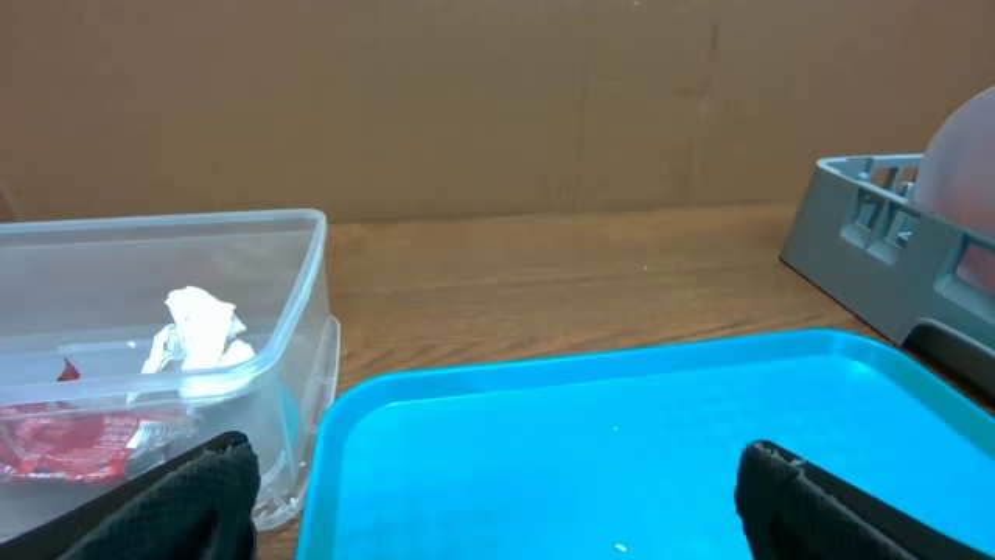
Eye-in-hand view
> Which side of the fingers is the tray near (557, 458) on, and how far over, in cm?
right: 3.5
> How much farther forward along the tool axis is the tray near (557, 458) than the fingertips, in cm?
15.3
